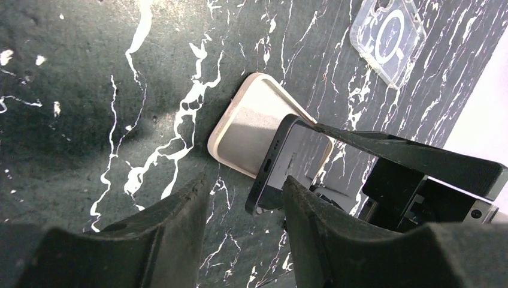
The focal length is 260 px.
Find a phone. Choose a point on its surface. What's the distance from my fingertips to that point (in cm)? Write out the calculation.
Where the fingertips would meet: at (245, 177), depth ≈ 14.9 cm
Phone: at (299, 153), depth ≈ 23.3 cm
Ahead = object depth - fingertip depth = 23.3 - 14.9 = 8.4 cm
Right of the fingertips ≈ 4.7 cm
Down from the fingertips ≈ -1.2 cm
Total distance = √(ahead² + right² + down²) = √(8.4² + 4.7² + (-1.2)²) = 9.7 cm
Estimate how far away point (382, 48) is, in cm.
28.9
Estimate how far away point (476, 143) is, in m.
0.631
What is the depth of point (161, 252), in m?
0.064
